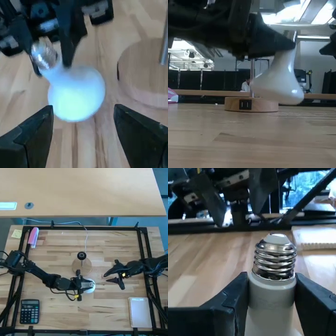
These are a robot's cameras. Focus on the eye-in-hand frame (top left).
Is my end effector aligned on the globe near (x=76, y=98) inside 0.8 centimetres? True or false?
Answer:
False
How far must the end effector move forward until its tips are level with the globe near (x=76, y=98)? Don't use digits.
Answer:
Seven centimetres
